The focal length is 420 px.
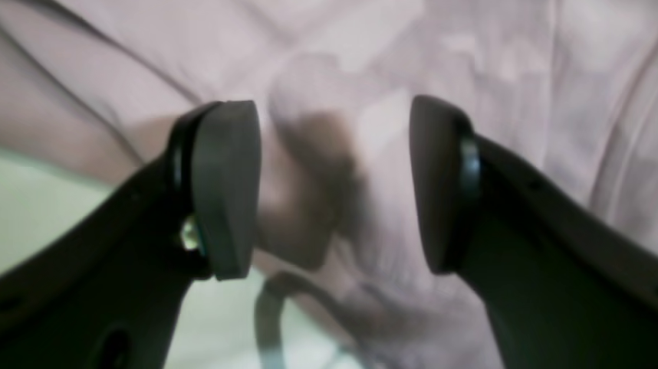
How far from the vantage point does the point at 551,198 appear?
74mm

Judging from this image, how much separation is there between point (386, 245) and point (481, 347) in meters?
0.054

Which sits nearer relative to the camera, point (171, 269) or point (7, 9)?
point (171, 269)

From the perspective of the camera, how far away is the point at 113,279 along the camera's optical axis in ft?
0.221

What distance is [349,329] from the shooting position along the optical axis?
17.1 cm

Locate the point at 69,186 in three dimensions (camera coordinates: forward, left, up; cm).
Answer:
(16.3, 10.1, 0.0)

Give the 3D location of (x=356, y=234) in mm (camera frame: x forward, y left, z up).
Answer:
(161, -11, -19)

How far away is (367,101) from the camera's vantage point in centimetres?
15.3

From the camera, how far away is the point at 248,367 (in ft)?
0.582

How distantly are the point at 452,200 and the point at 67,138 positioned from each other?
0.146 metres

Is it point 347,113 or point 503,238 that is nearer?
point 503,238

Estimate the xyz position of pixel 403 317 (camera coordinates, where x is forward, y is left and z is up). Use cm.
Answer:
(16.5, -2.9, -5.0)

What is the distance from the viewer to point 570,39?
0.478 feet

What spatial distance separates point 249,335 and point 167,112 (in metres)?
0.094

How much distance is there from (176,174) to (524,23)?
0.131 meters

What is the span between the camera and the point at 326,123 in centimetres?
15.4

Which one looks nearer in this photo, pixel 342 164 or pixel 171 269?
pixel 171 269

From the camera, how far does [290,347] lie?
17.5 centimetres

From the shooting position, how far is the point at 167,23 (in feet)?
0.490

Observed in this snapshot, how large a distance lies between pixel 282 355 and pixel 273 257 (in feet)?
0.136

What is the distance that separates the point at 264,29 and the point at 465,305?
0.421 feet
